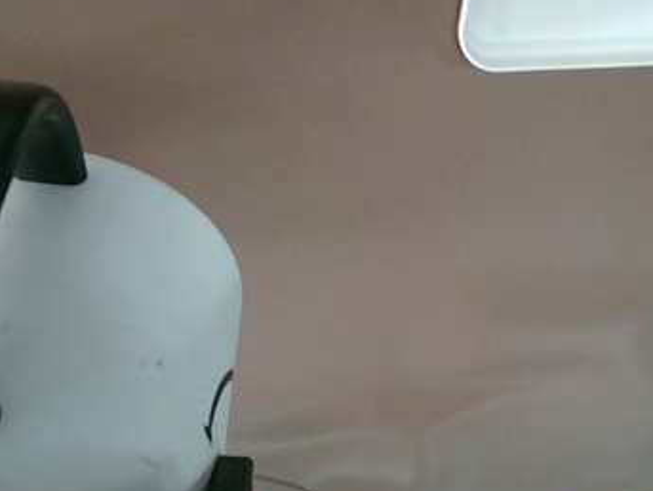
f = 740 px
From the camera's viewpoint, the farther of the cup @ (x=71, y=330) and point (x=259, y=297) is point (x=259, y=297).
The actual distance between point (x=360, y=318) and the cup @ (x=71, y=330) is close to 53.7cm.
Going straight from point (x=406, y=432) to point (x=149, y=25) covers 50.4cm.
Between point (x=67, y=10) and point (x=360, y=318), the one more in the foreground is point (x=67, y=10).
Checking point (x=634, y=200) against point (x=406, y=432), the one with less depth is point (x=634, y=200).
The range from the camera to point (x=395, y=362) is 70.8cm.
Point (x=395, y=362) and point (x=67, y=10) sit about 43.4cm from each other.
From the lens, point (x=149, y=25) is about 45.5cm away.
